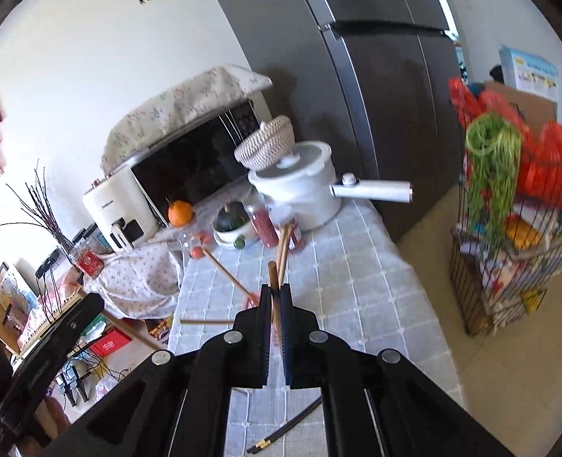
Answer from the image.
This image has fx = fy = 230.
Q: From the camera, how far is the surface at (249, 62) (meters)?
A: 0.851
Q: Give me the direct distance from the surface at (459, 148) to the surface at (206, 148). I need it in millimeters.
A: 1179
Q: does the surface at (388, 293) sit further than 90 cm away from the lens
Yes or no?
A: no
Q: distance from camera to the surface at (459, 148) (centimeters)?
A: 86.9
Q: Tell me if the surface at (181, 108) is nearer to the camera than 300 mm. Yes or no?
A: no
